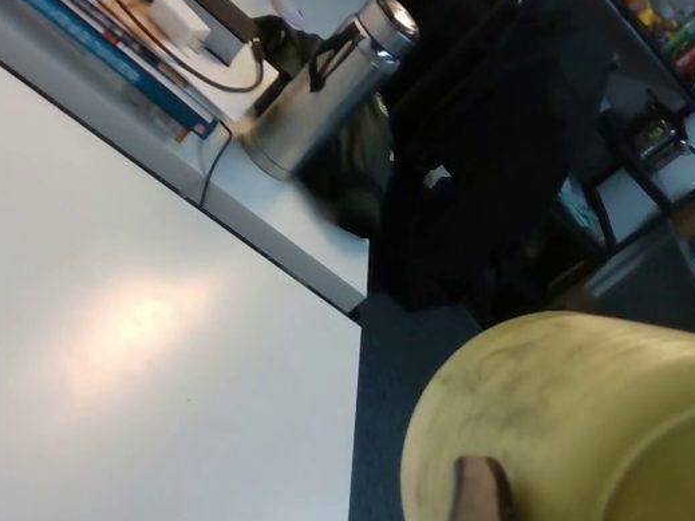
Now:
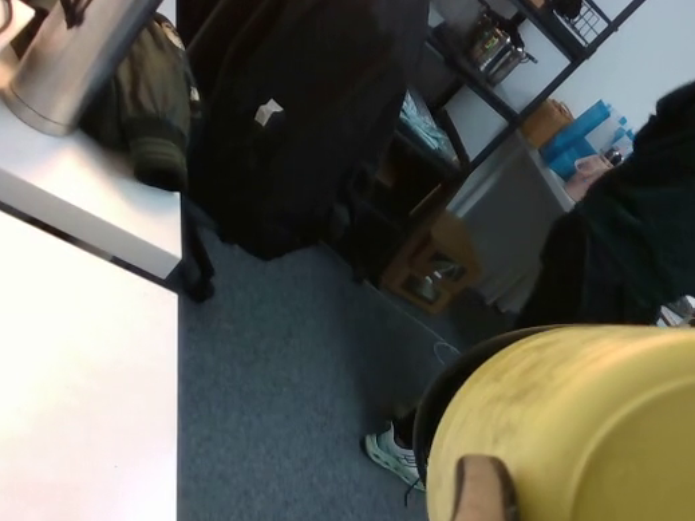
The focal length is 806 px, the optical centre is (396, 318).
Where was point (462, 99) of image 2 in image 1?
[615, 183]
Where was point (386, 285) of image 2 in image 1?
hidden
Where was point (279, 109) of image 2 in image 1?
[447, 174]
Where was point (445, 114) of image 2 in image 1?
[597, 195]
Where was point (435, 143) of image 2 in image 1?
[585, 222]
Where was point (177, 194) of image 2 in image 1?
[367, 241]
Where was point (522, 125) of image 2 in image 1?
[675, 214]
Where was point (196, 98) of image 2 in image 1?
[391, 160]
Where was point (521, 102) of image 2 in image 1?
[677, 192]
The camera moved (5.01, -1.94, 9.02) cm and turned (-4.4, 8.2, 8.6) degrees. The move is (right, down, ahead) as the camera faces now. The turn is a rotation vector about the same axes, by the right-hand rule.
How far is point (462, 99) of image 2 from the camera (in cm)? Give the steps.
Same point in image 1: (615, 183)
Lens distortion: small
Corrected for the turn = (615, 183) rotated by (4.4, -8.2, -8.6) degrees = (471, 100)
Disparity in x = 471 - 462 = 9 px, too small to triangulate
Depth by eye ≈ 342.2 cm
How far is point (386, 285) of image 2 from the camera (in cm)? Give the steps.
Same point in image 1: hidden, so can't triangulate
Depth by eye ≈ 338.4 cm
